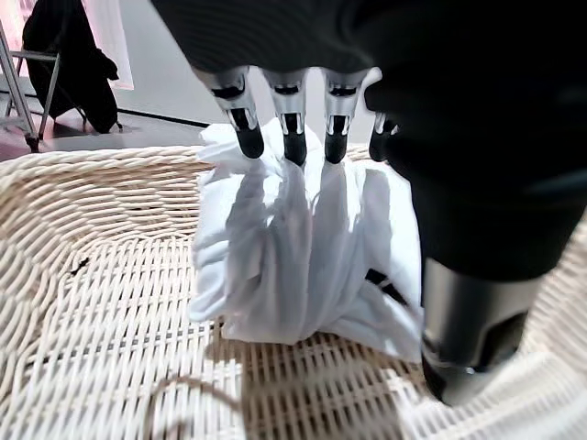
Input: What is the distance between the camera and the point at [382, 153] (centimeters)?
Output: Estimated at 12.0 centimeters.
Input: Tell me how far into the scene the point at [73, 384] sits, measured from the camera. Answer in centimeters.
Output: The point at [73, 384] sits about 15.7 centimeters away.
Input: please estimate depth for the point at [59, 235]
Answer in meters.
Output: Roughly 0.207 meters.
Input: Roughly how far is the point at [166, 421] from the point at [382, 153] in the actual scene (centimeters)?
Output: My estimate is 16.7 centimeters.
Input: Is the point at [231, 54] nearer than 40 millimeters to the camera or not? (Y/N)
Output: N.
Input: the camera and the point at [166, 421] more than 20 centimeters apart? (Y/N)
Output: N.
